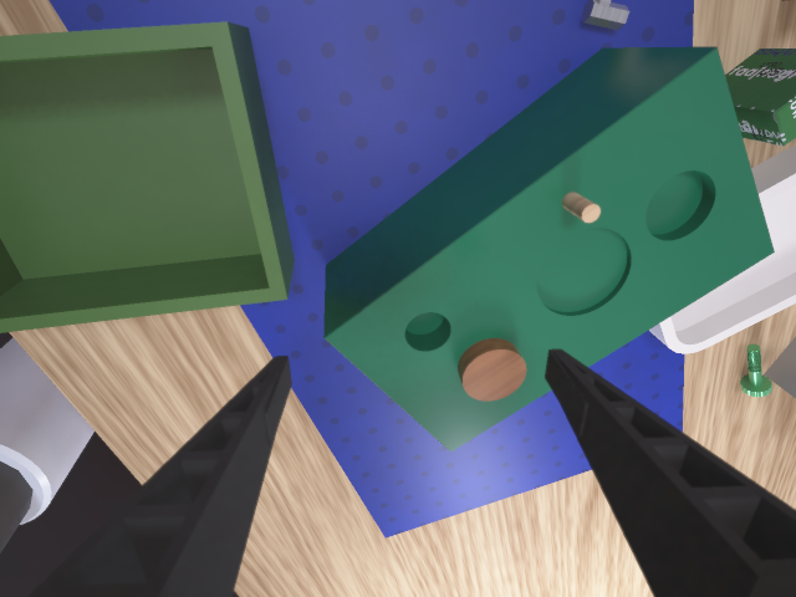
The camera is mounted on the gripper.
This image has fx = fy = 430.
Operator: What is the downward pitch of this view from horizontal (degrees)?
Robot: 59°.
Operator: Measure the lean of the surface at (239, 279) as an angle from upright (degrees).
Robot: 0°.
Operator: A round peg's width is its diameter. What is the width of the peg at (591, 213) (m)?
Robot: 0.007m.
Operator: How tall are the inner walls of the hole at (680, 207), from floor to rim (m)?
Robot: 0.007m.
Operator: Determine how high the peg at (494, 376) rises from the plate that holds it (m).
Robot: 0.009m.
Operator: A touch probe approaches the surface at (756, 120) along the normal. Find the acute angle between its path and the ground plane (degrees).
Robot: 0°.
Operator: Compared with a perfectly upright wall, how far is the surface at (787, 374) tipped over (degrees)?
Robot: 0°.
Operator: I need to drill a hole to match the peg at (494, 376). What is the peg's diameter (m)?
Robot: 0.030m.
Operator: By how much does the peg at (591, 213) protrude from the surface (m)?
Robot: 0.016m.
